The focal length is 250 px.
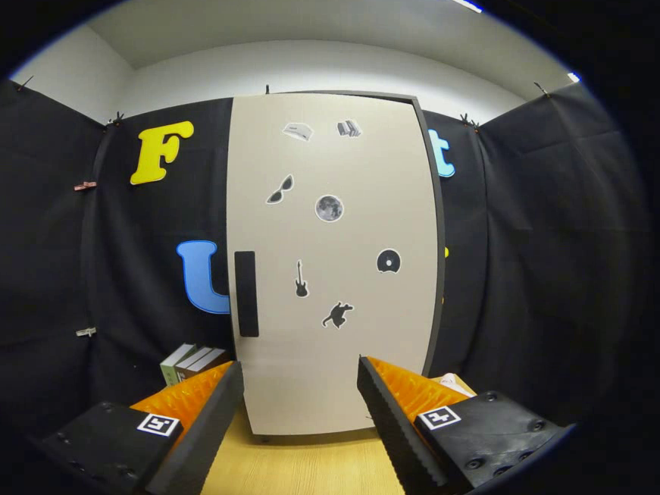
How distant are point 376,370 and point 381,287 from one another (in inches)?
9.85

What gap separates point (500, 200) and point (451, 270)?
46.5 centimetres

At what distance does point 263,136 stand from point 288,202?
125mm

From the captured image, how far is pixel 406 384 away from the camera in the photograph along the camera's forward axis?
10.3 cm

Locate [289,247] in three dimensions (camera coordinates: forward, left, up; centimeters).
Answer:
(34.0, 5.6, 0.0)

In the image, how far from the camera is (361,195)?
0.36m

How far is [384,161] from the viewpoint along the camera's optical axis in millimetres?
368

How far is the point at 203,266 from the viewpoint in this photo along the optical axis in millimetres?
769

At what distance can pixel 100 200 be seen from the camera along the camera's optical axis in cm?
67.3

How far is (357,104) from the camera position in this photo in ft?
1.17

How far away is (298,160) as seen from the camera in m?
0.34

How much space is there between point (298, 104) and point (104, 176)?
958 mm

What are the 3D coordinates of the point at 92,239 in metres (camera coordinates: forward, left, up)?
(0.654, 0.935, 0.054)

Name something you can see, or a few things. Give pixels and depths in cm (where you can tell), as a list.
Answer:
- closed cabinet door (333, 265): 35.3 cm
- table (298, 477)

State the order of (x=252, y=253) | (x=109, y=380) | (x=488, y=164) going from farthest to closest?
1. (x=488, y=164)
2. (x=109, y=380)
3. (x=252, y=253)

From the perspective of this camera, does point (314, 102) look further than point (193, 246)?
No

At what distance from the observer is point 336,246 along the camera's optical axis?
1.160 ft

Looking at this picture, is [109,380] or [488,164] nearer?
[109,380]
